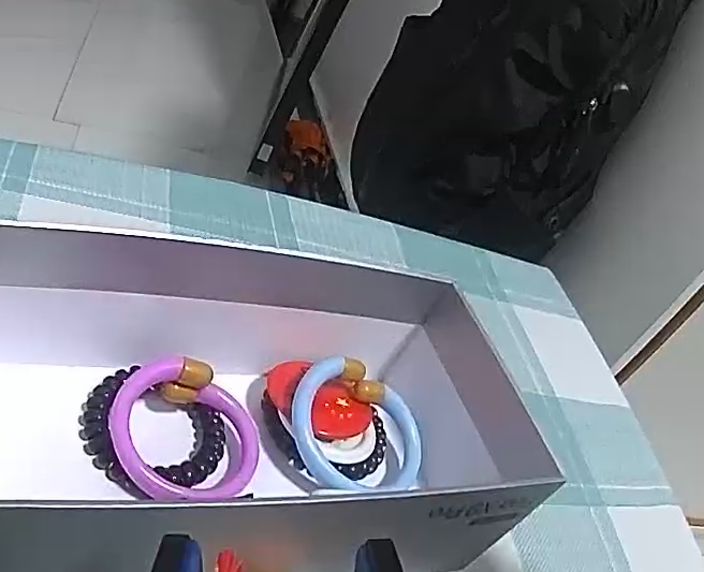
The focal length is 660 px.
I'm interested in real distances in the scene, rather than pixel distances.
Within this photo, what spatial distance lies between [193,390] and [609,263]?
1.600 feet

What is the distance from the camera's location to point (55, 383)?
0.699 feet

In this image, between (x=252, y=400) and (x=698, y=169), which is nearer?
(x=252, y=400)

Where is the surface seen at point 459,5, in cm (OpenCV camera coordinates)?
(11.2, -28.2, 61.7)

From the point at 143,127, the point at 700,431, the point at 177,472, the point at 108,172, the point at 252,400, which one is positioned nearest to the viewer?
the point at 177,472

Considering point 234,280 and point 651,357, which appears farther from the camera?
point 651,357

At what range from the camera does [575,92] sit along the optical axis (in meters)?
0.53

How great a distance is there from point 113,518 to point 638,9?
536mm

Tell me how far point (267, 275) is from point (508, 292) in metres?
0.23

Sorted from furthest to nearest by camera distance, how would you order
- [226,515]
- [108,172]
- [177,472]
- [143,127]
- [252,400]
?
[143,127] > [108,172] > [252,400] > [177,472] > [226,515]

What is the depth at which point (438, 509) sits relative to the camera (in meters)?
0.18

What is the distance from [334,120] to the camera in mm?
1351

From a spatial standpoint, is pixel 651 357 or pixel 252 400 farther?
pixel 651 357

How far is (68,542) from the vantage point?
129 mm

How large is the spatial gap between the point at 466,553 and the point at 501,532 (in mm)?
15

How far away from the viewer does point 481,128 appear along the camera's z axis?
0.58 meters

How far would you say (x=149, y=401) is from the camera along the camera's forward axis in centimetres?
22.7

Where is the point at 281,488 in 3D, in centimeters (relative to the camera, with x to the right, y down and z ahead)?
(-2.4, 7.2, 22.6)

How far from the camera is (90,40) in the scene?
4.715 ft

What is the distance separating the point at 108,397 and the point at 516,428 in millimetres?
143

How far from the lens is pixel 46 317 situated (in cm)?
20.3

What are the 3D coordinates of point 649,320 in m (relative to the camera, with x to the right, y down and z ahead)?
(0.263, 0.021, 0.543)

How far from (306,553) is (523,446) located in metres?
0.09
